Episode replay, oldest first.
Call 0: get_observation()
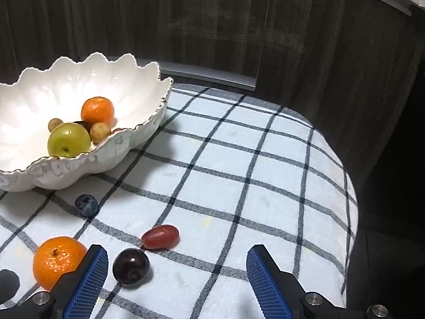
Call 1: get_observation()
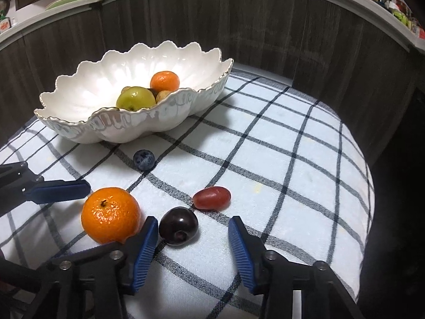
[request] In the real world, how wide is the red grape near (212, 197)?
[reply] 2.0 centimeters
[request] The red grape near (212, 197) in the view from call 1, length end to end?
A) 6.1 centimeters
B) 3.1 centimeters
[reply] B
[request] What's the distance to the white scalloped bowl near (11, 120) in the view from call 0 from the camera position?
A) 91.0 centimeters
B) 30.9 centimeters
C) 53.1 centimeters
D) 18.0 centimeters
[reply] B
